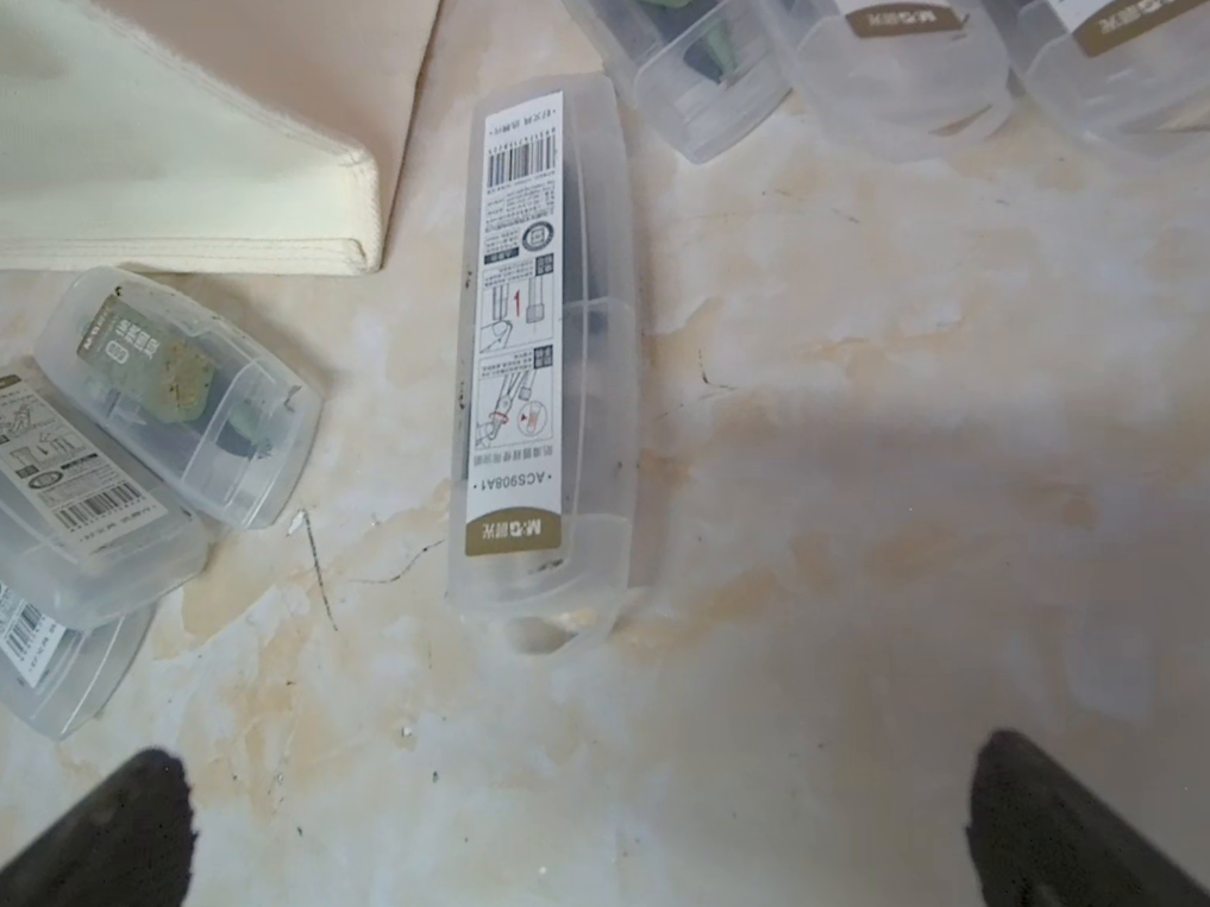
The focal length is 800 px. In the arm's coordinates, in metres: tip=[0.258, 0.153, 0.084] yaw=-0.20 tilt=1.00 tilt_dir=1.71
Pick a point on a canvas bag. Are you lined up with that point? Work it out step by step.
Canvas bag: pixel (81, 18)
Where the gripper would land, going straight down: (760, 781)
Offset right in the picture ~ -0.116 m
Offset up in the picture ~ 0.144 m
Picture right, in the arm's axes = (cos(yaw), sin(yaw)) = (cos(-0.20), sin(-0.20)) = (0.980, -0.199)
Picture up, in the arm's axes = (-sin(yaw), cos(yaw)) = (0.199, 0.980)
Move = offset right * picture right + offset up * picture up = -0.116 * (0.980, -0.199) + 0.144 * (0.199, 0.980) = (-0.085, 0.164) m
Goal = tip + move = (0.258, 0.153) + (-0.085, 0.164) = (0.173, 0.317) m
Distance to move = sqrt((-0.085)**2 + 0.164**2) = 0.185 m
Lined up (within 0.02 m)? 0.185 >= 0.02, so no
